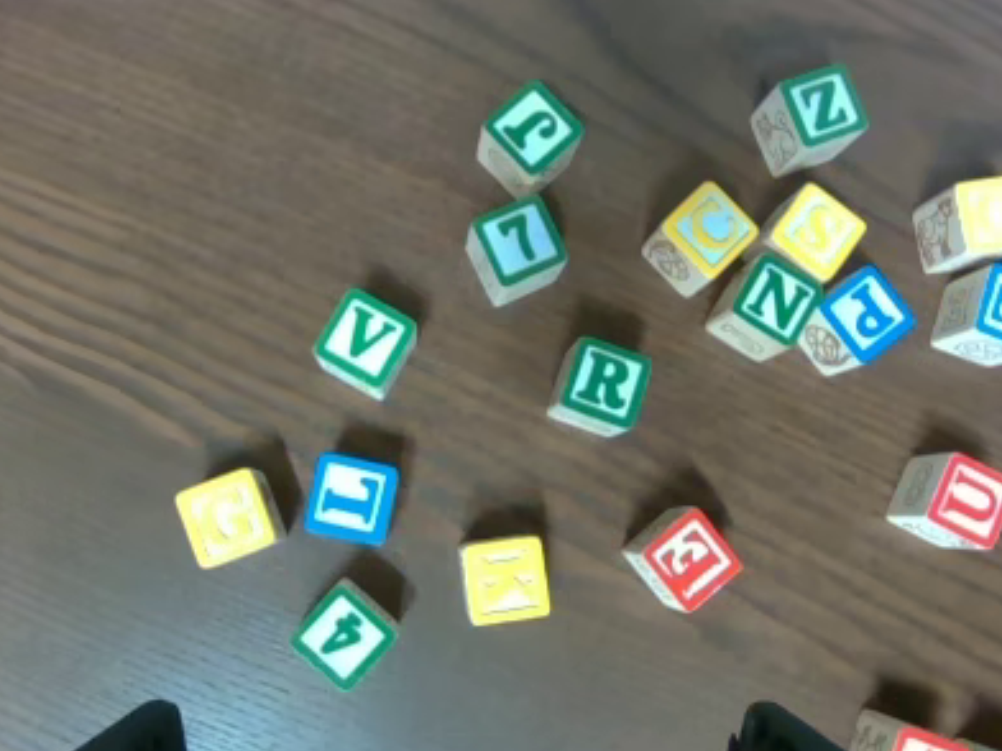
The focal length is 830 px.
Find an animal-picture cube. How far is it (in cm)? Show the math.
Position in the image: (706, 236)
Edges: (663, 277), (735, 204)
Span in pixels = √((735 - 663)² + (277 - 204)²) = 103 px
Physical span ≈ 3.9 cm
Distance from the camera = focal length × physical span / span in pixels = 830 × 3.9 / 103 = 31.4 cm
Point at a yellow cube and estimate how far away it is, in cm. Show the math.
Position in the image: (507, 583)
Edges: (500, 541), (510, 622)
Span in pixels = √((510 - 500)² + (622 - 541)²) = 82 px
Physical span ≈ 3.1 cm
Distance from the camera = focal length × physical span / span in pixels = 830 × 3.1 / 82 = 31.4 cm
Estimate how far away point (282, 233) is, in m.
0.35
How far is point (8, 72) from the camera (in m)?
0.35
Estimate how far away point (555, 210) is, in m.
0.36
